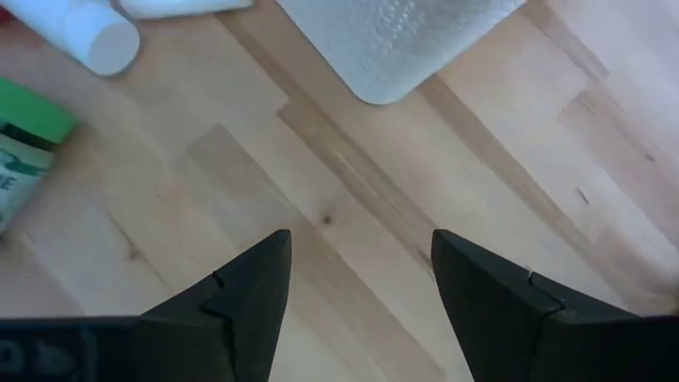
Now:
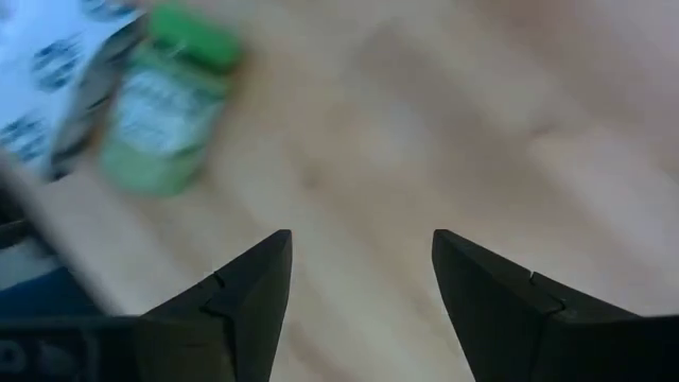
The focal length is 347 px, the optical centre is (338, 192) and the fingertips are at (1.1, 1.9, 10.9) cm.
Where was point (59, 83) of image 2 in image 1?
out of view
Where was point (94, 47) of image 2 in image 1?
out of view
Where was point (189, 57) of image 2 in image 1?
[18, 129]
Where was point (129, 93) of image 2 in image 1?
out of view
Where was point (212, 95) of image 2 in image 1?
[33, 165]
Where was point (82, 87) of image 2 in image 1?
out of view
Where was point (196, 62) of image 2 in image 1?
[25, 133]
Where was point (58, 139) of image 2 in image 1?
out of view
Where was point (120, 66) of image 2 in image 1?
out of view
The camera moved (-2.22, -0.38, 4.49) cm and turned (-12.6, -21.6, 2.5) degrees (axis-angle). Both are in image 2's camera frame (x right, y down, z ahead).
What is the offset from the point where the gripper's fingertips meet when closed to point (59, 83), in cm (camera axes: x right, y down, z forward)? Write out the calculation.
Match in image 1: out of view, so can't triangulate
Estimated depth ≈ 18.1 cm
Right of the camera ≈ -14.8 cm
Down from the camera ≈ -5.8 cm
Offset = (right, down, depth) - fingertips = (-14.8, -5.8, 18.1) - (1.1, 1.9, 10.9) = (-15.9, -7.7, 7.2) cm
Between the fingers? no
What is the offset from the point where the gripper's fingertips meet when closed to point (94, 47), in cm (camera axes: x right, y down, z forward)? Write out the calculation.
Match in image 1: out of view, so can't triangulate
Estimated depth ≈ 17.7 cm
Right of the camera ≈ -12.6 cm
Down from the camera ≈ -7.5 cm
Offset = (right, down, depth) - fingertips = (-12.6, -7.5, 17.7) - (1.1, 1.9, 10.9) = (-13.7, -9.4, 6.8) cm
Between the fingers? no
